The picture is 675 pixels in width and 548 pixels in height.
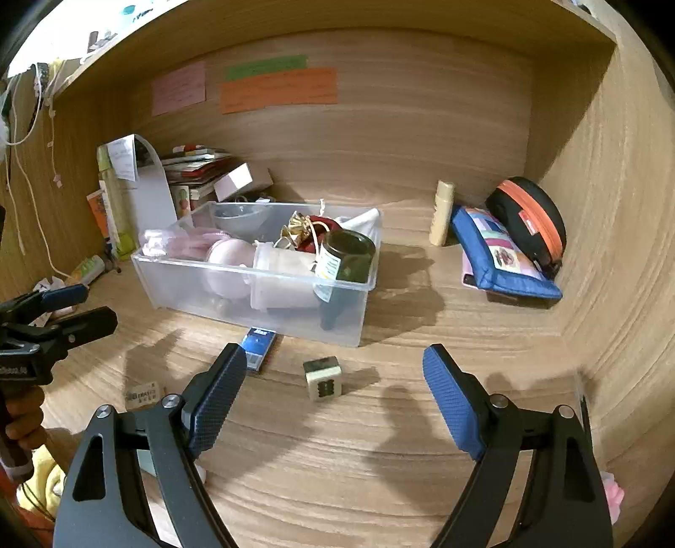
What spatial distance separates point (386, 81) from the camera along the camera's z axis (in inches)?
11.78

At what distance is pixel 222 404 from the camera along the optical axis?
7.8 cm

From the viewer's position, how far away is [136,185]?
0.329 metres

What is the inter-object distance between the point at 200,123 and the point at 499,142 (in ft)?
1.710

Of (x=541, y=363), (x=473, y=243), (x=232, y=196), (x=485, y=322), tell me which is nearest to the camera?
(x=541, y=363)

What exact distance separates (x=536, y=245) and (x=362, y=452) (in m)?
0.276

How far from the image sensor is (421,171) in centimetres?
37.2

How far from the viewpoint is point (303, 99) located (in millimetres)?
336

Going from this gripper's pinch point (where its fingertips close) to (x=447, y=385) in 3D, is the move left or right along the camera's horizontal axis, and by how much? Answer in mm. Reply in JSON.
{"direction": "right", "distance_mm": 41}

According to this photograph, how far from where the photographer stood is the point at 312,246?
26.9 cm

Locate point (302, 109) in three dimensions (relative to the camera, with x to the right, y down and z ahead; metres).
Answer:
(-0.048, -0.271, 0.347)

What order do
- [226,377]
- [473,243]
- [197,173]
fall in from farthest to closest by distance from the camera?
1. [197,173]
2. [473,243]
3. [226,377]

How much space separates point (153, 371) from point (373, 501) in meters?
0.220

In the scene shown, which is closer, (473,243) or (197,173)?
(473,243)

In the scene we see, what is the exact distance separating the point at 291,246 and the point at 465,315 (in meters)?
0.207

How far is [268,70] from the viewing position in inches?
12.21

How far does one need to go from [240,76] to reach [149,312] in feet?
1.296

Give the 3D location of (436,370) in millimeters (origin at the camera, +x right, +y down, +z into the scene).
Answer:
(42, 37, 96)

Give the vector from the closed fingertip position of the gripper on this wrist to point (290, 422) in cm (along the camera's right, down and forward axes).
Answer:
(-3.3, 6.9, 4.2)

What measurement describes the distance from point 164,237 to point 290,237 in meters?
0.133

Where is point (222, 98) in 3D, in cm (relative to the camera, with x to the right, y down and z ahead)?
(-19.3, -32.0, 34.4)

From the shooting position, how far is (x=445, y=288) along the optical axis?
0.303m

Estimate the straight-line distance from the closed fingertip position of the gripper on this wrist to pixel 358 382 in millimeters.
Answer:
88

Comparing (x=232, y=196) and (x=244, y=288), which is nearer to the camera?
(x=244, y=288)

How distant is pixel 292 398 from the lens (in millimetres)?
188

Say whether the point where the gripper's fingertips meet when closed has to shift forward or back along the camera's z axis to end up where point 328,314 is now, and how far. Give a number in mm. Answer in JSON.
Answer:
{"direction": "forward", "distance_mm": 84}
